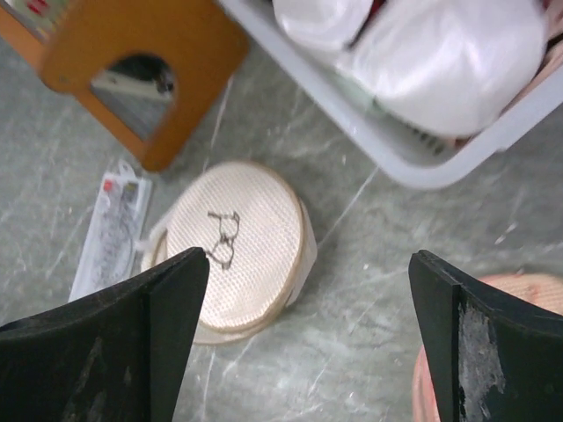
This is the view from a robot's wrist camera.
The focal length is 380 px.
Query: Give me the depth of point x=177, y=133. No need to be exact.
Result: Looks like 45 cm.
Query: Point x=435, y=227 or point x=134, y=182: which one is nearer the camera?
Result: Point x=435, y=227, it seems.
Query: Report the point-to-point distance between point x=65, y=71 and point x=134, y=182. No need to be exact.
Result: Approximately 18 cm.
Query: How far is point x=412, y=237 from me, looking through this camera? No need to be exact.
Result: 34 cm or so.
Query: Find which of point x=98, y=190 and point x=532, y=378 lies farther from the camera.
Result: That's point x=98, y=190.
